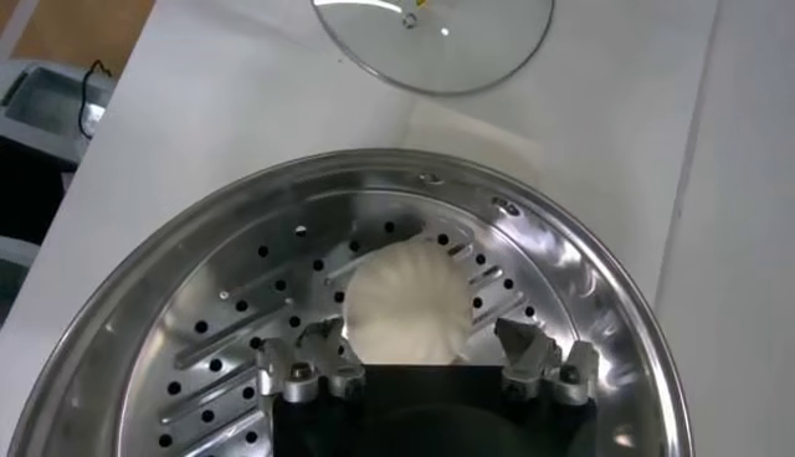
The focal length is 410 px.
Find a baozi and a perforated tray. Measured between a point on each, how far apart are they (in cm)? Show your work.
Baozi: at (409, 301), depth ≈ 21.2 cm
Perforated tray: at (237, 323), depth ≈ 23.7 cm
Difference across the image ≈ 10.0 cm
Depth difference = 23.7 - 21.2 = 2.5 cm
Straight-line distance = sqrt(difference across the image^2 + depth difference^2) = sqrt(10.0^2 + 2.5^2) = 10.3 cm
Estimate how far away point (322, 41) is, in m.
0.43
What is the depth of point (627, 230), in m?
0.46
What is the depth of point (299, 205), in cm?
24.8
